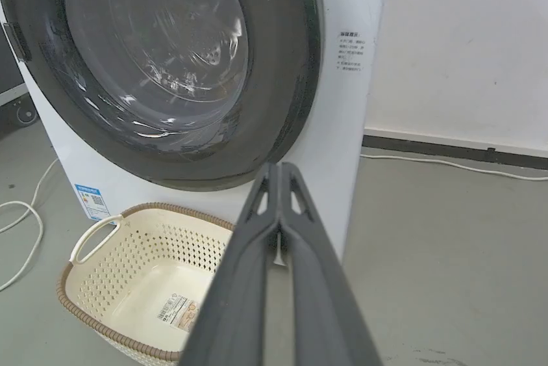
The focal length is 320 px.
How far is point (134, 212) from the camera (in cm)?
62.7
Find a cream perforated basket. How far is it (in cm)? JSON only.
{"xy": [132, 288], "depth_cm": 64.3}
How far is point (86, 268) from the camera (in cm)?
55.1
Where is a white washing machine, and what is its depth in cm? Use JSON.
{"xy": [190, 27], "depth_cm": 46.6}
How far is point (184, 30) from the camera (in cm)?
47.2
